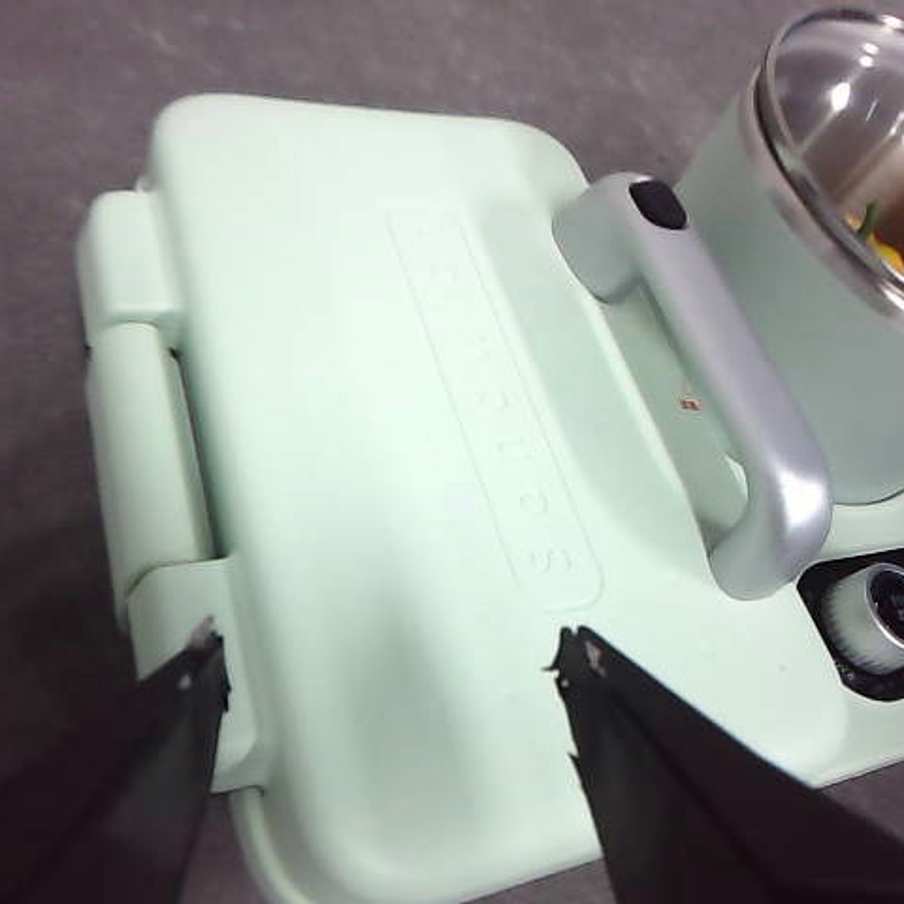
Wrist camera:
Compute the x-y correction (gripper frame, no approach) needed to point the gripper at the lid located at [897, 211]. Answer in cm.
Right by 19.3cm, then up by 4.2cm
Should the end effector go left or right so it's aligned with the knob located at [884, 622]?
Right
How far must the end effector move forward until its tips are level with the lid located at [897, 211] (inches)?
Roughly 9.5in
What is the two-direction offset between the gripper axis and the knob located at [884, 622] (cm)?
Right by 15.9cm, then down by 8.1cm
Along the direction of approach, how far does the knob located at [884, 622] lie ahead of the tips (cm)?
Roughly 14.1cm
